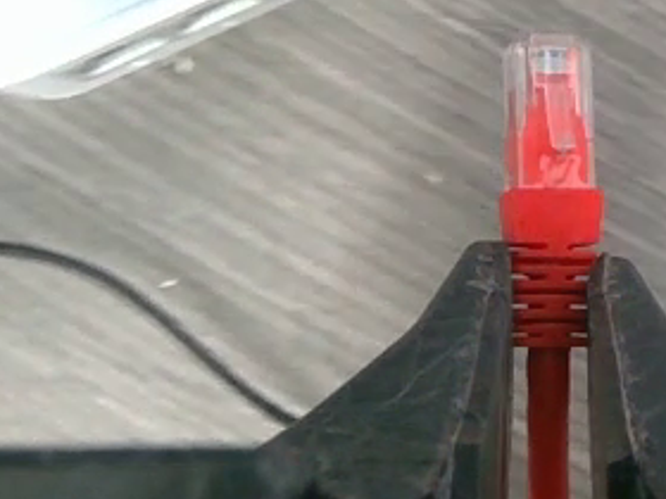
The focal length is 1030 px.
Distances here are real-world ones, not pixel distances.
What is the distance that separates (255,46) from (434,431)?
10.1cm

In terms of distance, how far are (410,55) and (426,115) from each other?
0.01 m

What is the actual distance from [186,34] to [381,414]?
95mm

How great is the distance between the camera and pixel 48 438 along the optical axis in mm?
182

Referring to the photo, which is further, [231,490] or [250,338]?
[250,338]

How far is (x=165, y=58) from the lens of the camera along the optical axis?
0.17m

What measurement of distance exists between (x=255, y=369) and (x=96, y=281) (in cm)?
2.9

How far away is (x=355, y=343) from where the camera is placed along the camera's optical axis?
0.17m

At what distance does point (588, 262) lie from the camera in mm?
137

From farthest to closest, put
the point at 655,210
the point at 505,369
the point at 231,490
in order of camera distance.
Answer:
the point at 655,210
the point at 505,369
the point at 231,490

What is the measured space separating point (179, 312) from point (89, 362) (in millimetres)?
16

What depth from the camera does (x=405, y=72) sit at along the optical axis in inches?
6.63

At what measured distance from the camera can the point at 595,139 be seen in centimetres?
16.4

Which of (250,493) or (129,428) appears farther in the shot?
(129,428)

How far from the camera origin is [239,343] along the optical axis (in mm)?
175

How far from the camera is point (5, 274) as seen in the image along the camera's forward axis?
18.1 centimetres

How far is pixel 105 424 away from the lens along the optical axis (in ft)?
0.59

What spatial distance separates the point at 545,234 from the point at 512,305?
1.6 centimetres

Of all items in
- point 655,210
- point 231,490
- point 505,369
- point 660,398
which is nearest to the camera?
point 231,490

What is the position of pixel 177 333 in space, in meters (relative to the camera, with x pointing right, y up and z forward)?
(-0.024, -0.013, 0.177)

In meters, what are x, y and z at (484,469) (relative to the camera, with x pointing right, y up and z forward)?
(0.013, -0.019, 0.088)

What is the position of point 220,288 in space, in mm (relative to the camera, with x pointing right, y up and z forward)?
(-17, -6, 176)

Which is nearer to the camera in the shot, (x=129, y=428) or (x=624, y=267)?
(x=624, y=267)
